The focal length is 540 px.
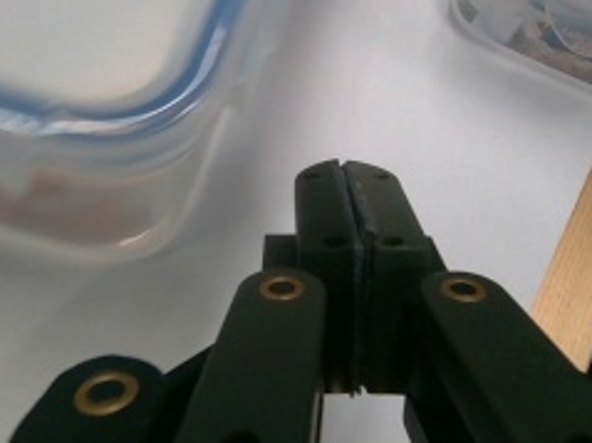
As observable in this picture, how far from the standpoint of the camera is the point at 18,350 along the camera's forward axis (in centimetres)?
12.1

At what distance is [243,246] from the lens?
14.3 cm

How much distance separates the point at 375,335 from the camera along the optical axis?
0.085m

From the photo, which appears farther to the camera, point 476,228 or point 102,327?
point 476,228

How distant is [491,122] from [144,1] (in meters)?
0.119

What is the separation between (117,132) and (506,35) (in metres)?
0.132

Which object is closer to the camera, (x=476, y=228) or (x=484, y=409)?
(x=484, y=409)

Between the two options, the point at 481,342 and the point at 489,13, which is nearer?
the point at 481,342

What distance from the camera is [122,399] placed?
2.39 inches

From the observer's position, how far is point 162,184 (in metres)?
0.145

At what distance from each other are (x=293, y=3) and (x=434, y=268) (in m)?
0.127

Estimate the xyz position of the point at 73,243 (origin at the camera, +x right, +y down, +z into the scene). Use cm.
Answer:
(-5.5, 0.5, 13.3)

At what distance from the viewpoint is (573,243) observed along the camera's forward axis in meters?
0.187

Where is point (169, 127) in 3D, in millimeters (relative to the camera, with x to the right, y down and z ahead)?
(-35, -26, 151)

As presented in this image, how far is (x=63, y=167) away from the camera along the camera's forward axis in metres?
0.140

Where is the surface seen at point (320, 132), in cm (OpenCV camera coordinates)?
(0.8, -2.7, 16.3)

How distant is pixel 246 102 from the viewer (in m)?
0.161

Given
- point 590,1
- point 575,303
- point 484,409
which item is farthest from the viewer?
point 575,303

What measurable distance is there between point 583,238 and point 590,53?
0.210 ft

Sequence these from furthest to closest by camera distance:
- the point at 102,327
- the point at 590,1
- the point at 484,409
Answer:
1. the point at 590,1
2. the point at 102,327
3. the point at 484,409

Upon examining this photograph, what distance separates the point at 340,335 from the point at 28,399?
0.248 ft

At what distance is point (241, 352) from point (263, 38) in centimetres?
13.1

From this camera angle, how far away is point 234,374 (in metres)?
0.062
